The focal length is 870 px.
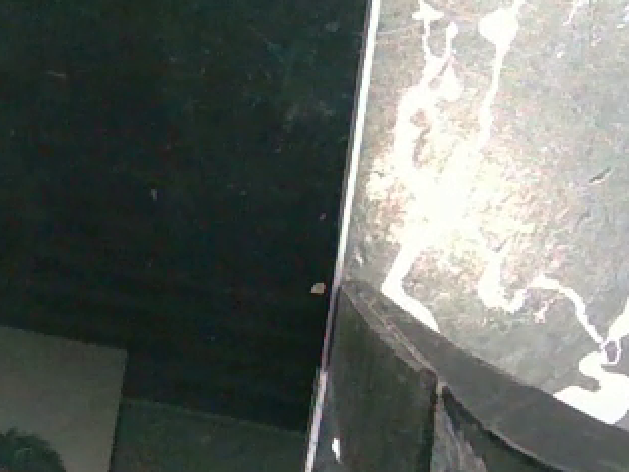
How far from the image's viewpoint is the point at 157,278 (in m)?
0.148

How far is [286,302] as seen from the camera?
151 millimetres

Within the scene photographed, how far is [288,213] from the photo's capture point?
144mm

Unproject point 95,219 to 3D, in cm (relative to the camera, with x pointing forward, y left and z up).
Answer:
(14.3, 3.7, 0.3)

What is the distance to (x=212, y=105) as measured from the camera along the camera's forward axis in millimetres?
135

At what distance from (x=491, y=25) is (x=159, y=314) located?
9.1 cm

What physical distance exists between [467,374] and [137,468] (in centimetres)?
8.5

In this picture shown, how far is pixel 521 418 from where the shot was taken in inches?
3.57

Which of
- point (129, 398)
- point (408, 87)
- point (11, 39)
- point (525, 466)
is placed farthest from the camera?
point (408, 87)

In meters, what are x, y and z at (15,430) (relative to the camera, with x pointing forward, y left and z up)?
(0.159, 0.057, -0.037)

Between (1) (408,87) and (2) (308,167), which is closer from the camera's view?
(2) (308,167)

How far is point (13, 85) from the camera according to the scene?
0.132 meters

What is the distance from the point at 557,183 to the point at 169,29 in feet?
0.338

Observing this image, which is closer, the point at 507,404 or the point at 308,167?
the point at 507,404

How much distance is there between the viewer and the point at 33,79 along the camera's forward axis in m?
0.132

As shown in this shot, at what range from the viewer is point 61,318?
15.1cm

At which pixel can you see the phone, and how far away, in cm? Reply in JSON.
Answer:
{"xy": [119, 109], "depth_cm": 13.5}

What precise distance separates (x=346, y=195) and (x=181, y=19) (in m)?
0.038
